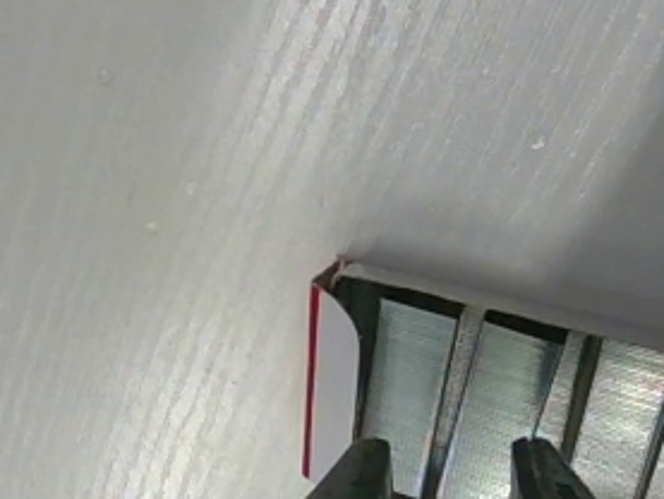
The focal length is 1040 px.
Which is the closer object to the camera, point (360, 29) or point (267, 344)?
point (360, 29)

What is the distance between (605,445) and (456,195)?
0.148 ft

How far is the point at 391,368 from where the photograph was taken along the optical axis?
0.525 ft

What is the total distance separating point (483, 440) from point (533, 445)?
27mm

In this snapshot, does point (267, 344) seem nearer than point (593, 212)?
No

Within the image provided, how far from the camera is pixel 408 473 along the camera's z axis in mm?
168

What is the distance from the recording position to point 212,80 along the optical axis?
0.16 meters

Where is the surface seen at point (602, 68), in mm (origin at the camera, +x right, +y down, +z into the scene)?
(36, -24, 137)

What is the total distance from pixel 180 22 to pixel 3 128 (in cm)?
3.9

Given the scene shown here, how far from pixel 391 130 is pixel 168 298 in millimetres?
52

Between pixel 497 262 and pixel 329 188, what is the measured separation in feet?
0.09

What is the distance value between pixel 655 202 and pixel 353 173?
44 mm

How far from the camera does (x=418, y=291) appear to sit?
0.16 meters

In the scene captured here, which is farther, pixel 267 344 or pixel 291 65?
pixel 267 344

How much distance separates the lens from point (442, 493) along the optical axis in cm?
16.8

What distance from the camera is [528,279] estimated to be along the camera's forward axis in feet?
0.51

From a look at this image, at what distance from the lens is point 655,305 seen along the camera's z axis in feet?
0.49

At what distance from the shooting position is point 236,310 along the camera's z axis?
176 millimetres

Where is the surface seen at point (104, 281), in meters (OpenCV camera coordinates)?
(-0.038, 0.006, 0.183)

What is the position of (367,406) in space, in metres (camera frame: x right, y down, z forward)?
(0.006, 0.025, 0.165)

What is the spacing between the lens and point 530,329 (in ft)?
0.50
